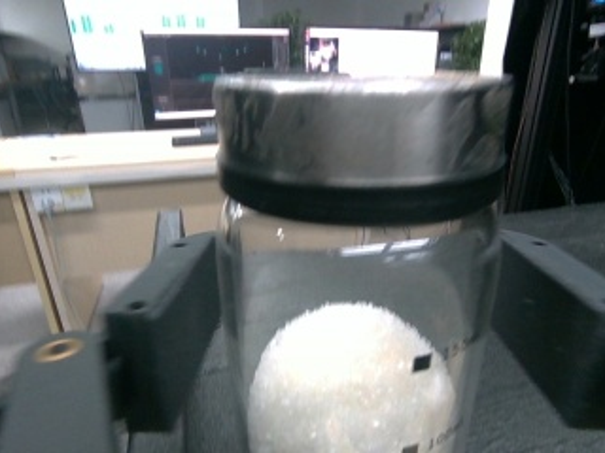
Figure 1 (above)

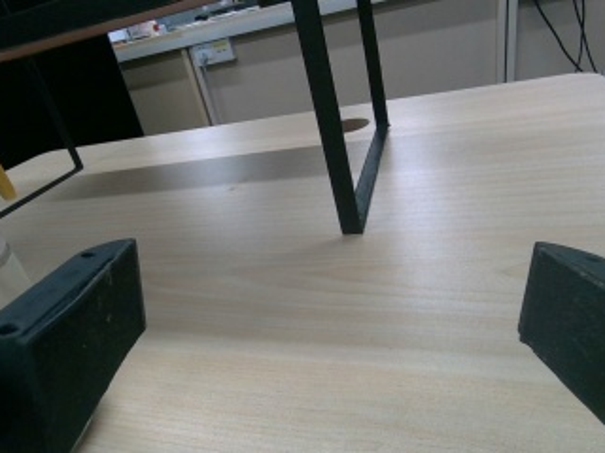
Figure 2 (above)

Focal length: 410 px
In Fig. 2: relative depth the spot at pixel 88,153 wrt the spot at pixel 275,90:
-34 inches.
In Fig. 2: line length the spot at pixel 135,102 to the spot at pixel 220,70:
19 inches.
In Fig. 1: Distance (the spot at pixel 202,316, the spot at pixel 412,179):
2 inches.
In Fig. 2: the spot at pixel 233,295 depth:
11 inches.
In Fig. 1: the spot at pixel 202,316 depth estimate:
4 inches.
